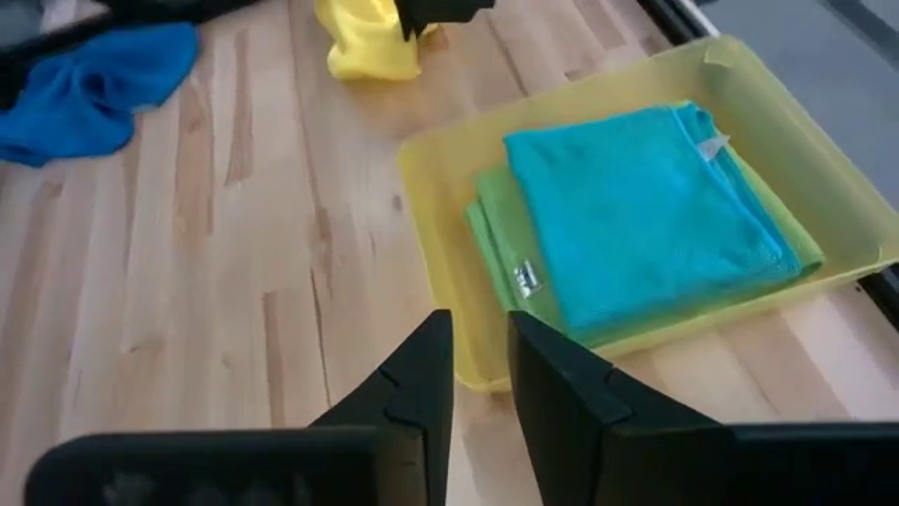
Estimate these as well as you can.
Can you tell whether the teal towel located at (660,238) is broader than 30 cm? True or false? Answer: false
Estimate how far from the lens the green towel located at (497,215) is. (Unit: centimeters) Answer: Relative to the camera, the green towel located at (497,215) sits at a depth of 35 cm.
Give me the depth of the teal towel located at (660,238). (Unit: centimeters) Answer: Looking through the camera, the teal towel located at (660,238) is about 30 cm away.
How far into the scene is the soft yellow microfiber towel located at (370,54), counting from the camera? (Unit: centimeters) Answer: From the lens, the soft yellow microfiber towel located at (370,54) is about 44 cm away.
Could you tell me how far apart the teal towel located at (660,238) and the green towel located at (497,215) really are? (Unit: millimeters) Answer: From the teal towel located at (660,238) to the green towel located at (497,215) it is 117 mm.
